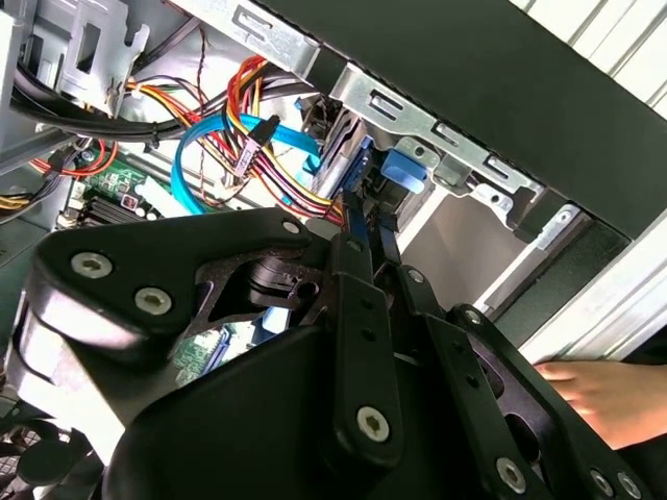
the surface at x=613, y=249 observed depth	0.152 meters
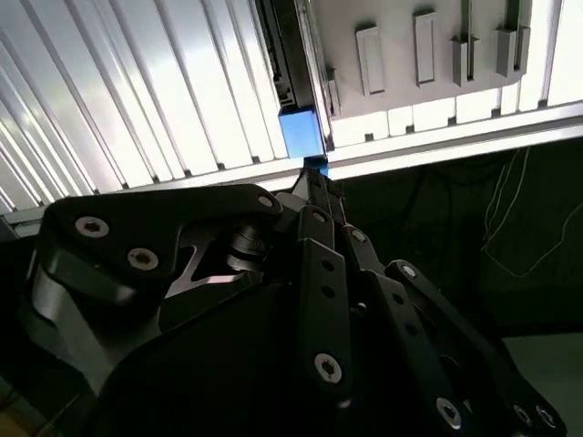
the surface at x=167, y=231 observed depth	0.082 meters
